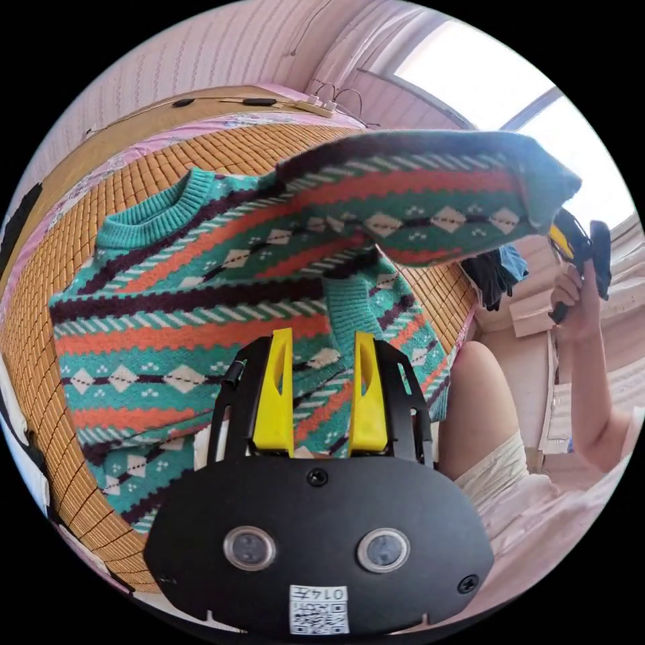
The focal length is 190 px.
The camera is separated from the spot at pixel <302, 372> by 220 millimeters.
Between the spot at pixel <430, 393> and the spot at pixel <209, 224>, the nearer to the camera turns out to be the spot at pixel <209, 224>.
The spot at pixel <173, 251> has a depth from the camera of 194 millimeters.
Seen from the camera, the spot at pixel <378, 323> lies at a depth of 277 millimeters.
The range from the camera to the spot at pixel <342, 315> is 258 millimeters.
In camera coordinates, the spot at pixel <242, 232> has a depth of 234 millimeters.
